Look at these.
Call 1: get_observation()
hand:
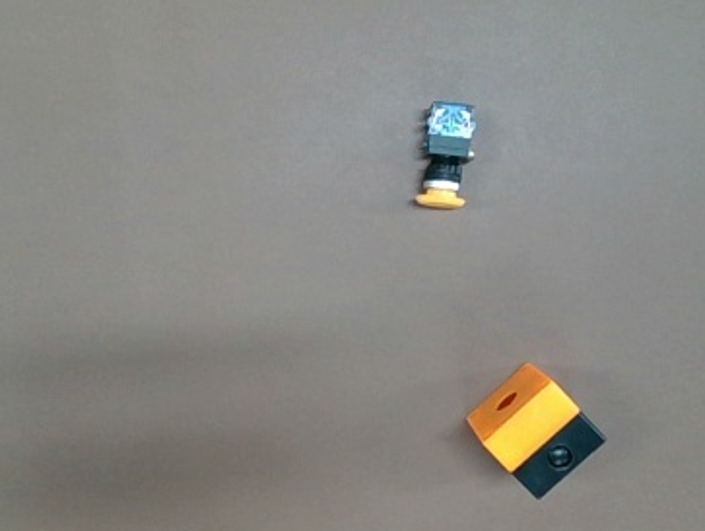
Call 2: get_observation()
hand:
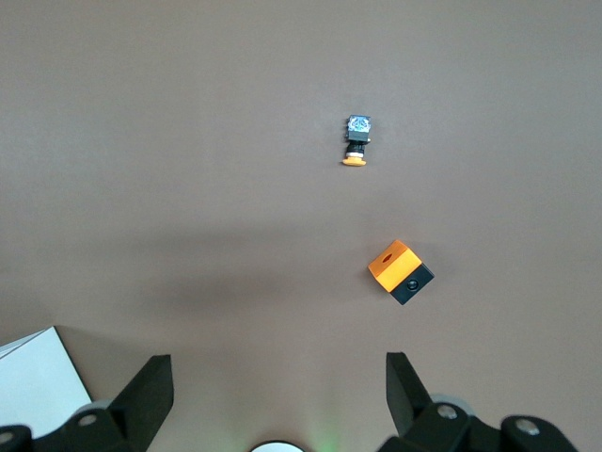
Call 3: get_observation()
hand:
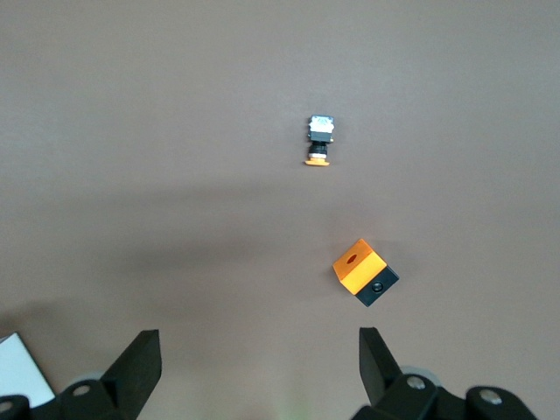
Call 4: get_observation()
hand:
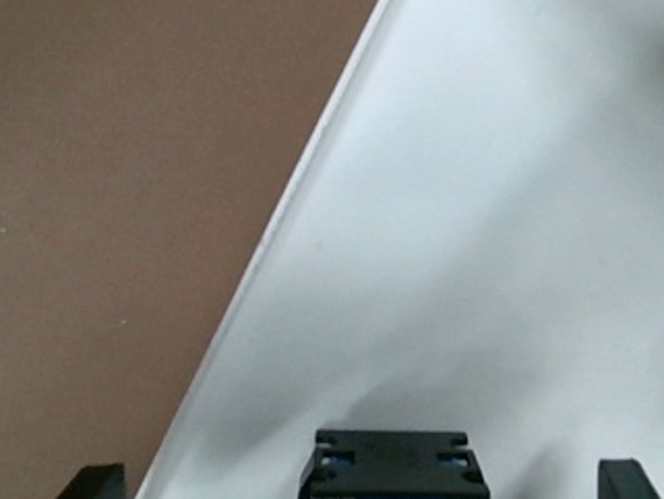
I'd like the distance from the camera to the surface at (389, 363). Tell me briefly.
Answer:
17.9 centimeters from the camera.
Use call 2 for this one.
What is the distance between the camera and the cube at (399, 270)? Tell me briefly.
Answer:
That's 57.4 centimeters.
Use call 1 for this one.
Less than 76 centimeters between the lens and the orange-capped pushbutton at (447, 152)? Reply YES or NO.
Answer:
YES
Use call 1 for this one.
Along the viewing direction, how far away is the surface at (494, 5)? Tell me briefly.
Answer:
61.5 centimeters from the camera.
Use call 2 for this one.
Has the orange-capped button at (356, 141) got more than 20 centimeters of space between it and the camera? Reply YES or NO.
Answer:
YES
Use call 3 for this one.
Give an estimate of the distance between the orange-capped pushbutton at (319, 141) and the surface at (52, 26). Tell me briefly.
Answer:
I get 44.3 centimeters.
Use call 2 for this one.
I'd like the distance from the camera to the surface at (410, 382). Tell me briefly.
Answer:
I'd estimate 12.3 centimeters.
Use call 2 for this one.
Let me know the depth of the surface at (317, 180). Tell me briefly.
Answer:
It's 62.3 centimeters away.
